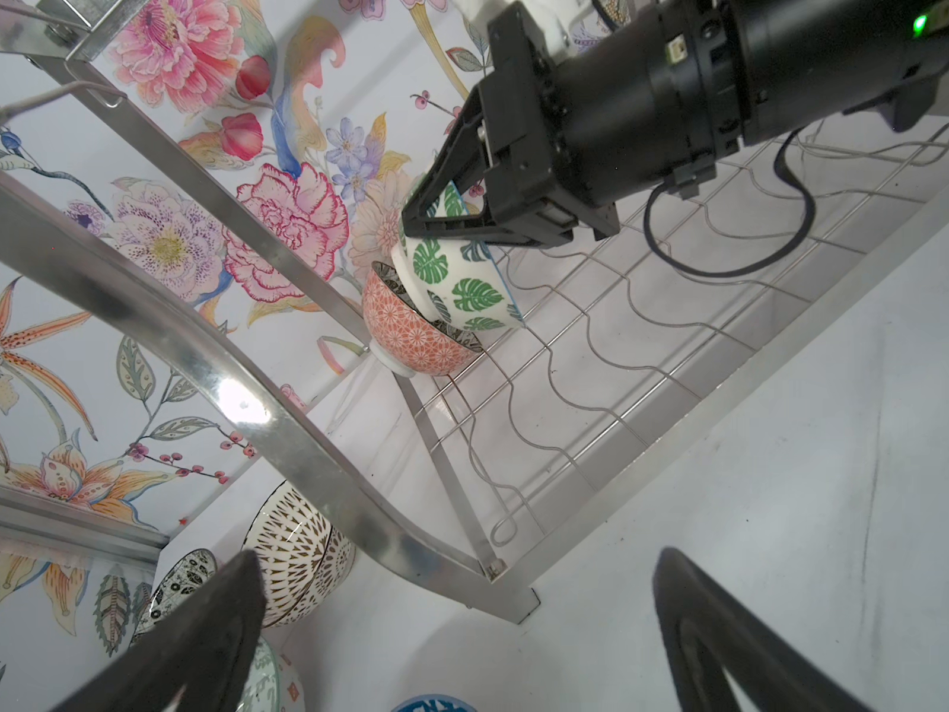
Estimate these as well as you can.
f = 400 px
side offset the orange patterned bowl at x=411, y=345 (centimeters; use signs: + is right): -3.3
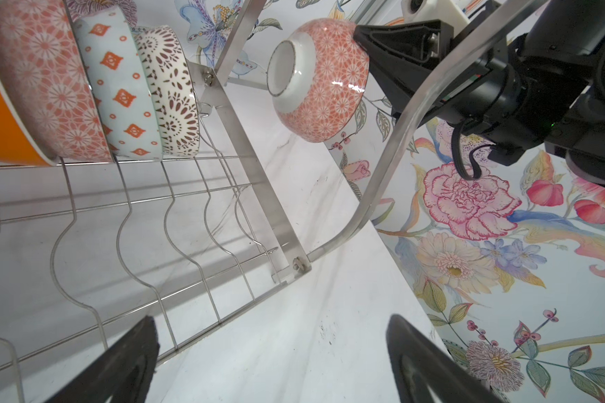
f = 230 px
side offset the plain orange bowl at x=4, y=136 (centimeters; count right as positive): -15.4
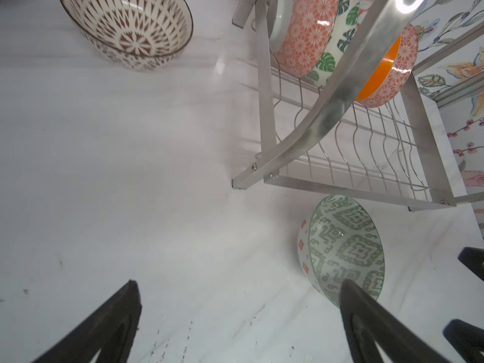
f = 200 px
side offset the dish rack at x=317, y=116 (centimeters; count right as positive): 5.1
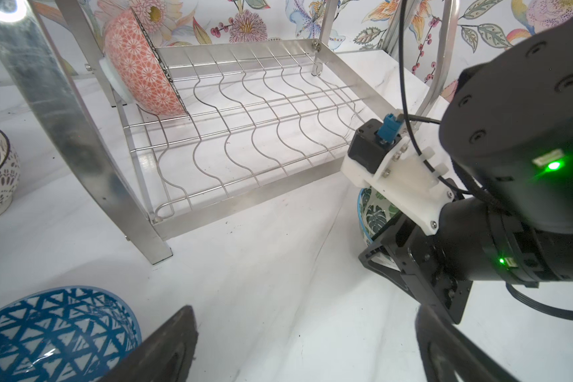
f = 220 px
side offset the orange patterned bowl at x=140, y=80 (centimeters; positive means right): -17.6
